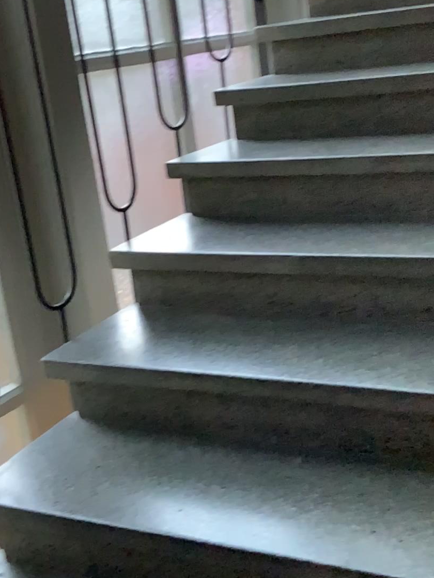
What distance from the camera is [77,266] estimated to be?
8.00 feet

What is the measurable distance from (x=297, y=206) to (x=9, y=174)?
0.81m

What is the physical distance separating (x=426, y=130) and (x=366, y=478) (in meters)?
0.98

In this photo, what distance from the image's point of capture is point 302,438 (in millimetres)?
1675

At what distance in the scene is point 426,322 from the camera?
70.3 inches

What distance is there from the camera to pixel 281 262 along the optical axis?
1.89 m

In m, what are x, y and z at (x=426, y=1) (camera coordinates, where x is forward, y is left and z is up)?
(2.66, -0.67, 0.92)

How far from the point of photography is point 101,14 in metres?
2.22

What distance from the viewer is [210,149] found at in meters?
2.52

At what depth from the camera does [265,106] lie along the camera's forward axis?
2445mm

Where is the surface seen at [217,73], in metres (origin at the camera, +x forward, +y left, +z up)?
(2.99, 0.00, 0.77)

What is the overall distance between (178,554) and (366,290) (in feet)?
2.33

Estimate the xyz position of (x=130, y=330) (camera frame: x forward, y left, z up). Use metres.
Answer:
(1.98, 0.20, -0.10)

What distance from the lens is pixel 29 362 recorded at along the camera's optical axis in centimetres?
243

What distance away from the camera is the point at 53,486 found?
5.48 feet
